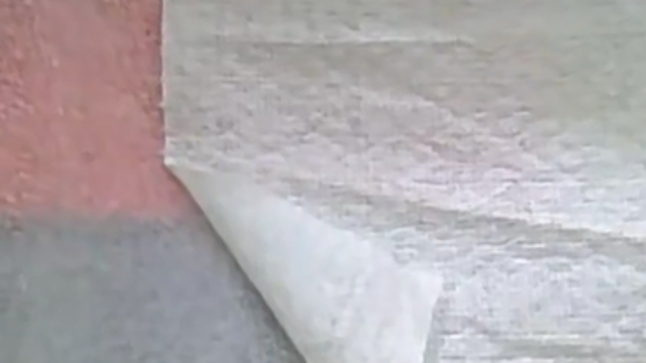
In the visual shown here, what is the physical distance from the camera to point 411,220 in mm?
173

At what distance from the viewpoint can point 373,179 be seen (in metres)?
0.175

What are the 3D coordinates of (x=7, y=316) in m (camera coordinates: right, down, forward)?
(-0.050, 0.021, 0.171)

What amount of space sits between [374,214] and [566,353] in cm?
3.9

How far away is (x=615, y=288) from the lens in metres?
0.166

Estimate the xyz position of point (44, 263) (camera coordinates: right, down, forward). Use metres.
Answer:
(-0.045, 0.013, 0.174)

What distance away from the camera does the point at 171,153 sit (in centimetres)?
17.9

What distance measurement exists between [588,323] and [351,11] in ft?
0.218

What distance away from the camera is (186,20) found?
18.1cm

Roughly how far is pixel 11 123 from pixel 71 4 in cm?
2.3

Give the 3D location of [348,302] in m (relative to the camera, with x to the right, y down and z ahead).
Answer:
(0.004, 0.019, 0.161)

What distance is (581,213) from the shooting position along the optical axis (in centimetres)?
17.1

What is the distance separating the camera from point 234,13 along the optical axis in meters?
0.180

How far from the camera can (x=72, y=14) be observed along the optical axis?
18.4cm

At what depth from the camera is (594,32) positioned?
6.89 inches

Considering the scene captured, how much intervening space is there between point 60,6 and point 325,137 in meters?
0.051

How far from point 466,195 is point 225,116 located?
0.141ft
